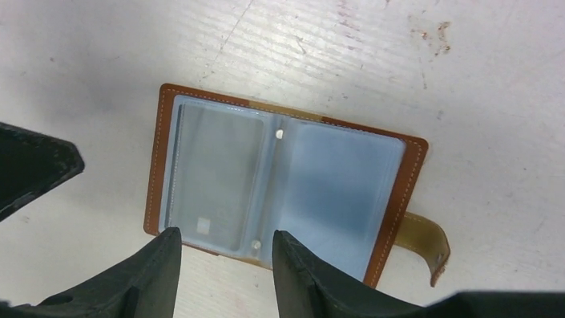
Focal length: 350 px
Along whichever side is longest, how long is the card holder located at (264, 169)? I need it in m. No need to be exact. Leave out the unit. Answer: 0.16
More than 0.045 m wide: is that true of the card holder located at (264, 169)? True or false? Answer: True.
If I'm looking through this camera, how far away is the card holder located at (264, 169)? I need it in m. No need to be exact. Leave out the unit. Answer: 0.21
